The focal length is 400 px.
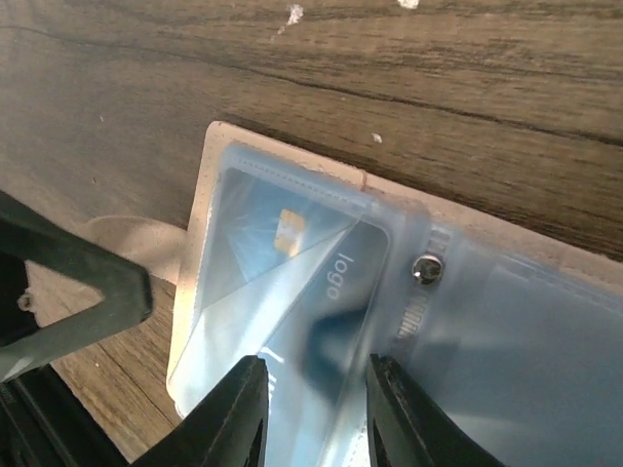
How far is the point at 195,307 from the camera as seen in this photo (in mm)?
130

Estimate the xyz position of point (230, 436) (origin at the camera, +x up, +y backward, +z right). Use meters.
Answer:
(-0.033, -0.064, -0.013)

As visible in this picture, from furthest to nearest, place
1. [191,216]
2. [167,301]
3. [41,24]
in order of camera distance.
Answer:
[41,24] > [167,301] > [191,216]

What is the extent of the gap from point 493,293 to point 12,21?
286mm

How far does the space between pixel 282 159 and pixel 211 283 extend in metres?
0.045

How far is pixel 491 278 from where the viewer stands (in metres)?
0.081

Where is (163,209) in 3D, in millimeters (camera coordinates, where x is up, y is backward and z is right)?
(9, -151, -56)

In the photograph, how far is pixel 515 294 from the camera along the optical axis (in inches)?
3.12

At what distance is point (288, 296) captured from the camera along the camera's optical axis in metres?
0.105

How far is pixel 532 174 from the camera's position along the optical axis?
76 millimetres

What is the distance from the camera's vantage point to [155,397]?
16.7 centimetres

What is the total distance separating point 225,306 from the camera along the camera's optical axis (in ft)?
0.395

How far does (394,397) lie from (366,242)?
0.033 meters

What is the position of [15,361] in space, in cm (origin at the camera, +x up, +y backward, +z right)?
(-4.0, -12.5, -9.3)

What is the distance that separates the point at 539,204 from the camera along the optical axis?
7.6cm

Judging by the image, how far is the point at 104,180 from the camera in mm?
178

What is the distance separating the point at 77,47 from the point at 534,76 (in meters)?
0.193

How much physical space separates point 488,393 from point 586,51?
0.067m

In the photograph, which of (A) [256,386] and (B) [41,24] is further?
(B) [41,24]

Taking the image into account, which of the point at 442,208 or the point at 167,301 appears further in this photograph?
the point at 167,301

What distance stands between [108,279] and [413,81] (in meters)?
0.096

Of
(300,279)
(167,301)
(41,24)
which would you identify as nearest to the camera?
(300,279)

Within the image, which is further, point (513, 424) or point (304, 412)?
point (304, 412)
